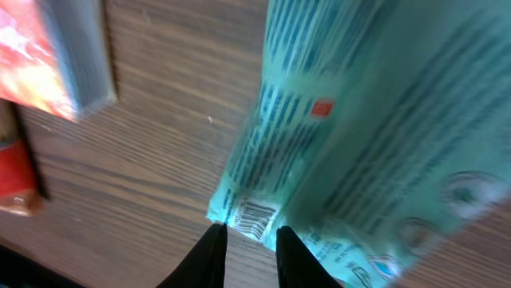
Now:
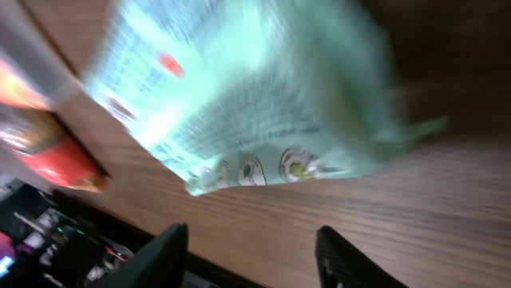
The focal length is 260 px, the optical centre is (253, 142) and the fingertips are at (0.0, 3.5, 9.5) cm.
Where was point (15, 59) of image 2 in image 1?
[66, 46]
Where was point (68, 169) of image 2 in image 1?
[2, 182]
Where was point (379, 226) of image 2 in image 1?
out of view
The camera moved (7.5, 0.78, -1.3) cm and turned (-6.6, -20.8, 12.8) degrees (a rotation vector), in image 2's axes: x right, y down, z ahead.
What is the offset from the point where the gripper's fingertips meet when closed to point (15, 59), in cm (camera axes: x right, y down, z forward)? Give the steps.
Same point in image 1: (66, 46)
Lens distortion: small
With the camera's turn undone = (66, 46) rotated by (6.6, 20.8, -12.8) degrees = (163, 60)
Shift in x = 163 - 15 = 148 px
Pixels from centre = 163 - 253 = -90 px
Depth = (focal length * move right - pixels from centre * move ahead) / shift = (260 * 7.5 - (-90) * (-1.3)) / 148 = (1950 - 117) / 148 = 1833 / 148 = 12.4 cm
Right of the camera ≈ -11.5 cm
Down from the camera ≈ -4.0 cm
From the fingertips = (right, down, depth) - fingertips = (-11.5, -4.0, 12.4) - (0.0, 3.5, 9.5) = (-11.5, -7.5, 2.9) cm
Between the fingers? no
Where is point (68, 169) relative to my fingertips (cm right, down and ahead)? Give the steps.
Same point in image 1: (2, 182)
Lens distortion: small
With the camera's turn undone = (2, 182) rotated by (6.6, 20.8, -12.8) degrees = (152, 180)
Shift in x = 152 - 68 = 84 px
Pixels from centre = 152 - 253 = -101 px
Depth = (focal length * move right - pixels from centre * move ahead) / shift = (260 * 7.5 - (-101) * (-1.3)) / 84 = (1950 - 131.3) / 84 = 1818.7 / 84 = 21.7 cm
Right of the camera ≈ -15.6 cm
Down from the camera ≈ 2.2 cm
From the fingertips = (right, down, depth) - fingertips = (-15.6, 2.2, 21.7) - (0.0, 3.5, 9.5) = (-15.6, -1.3, 12.2) cm
Between the fingers? no
